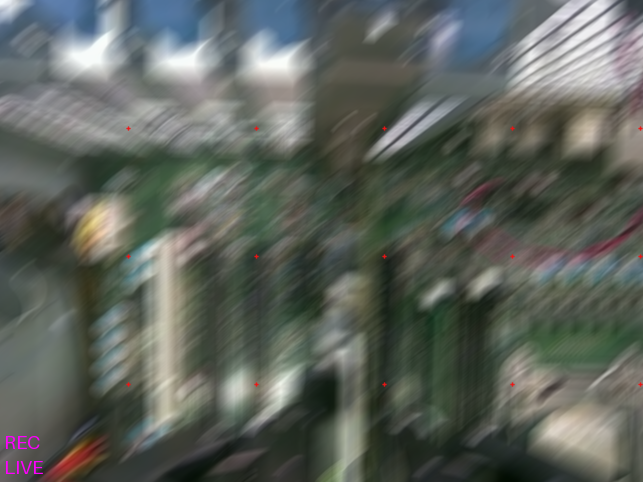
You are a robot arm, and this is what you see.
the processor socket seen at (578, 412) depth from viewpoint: 21 centimeters.
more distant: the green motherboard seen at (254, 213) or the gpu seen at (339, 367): The green motherboard.
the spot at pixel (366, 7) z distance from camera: 9 centimeters.
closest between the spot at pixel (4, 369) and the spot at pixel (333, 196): The spot at pixel (4, 369).
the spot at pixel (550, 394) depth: 21 centimeters.
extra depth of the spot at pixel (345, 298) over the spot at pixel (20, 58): 6 centimeters.
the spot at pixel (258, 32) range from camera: 9 centimeters.
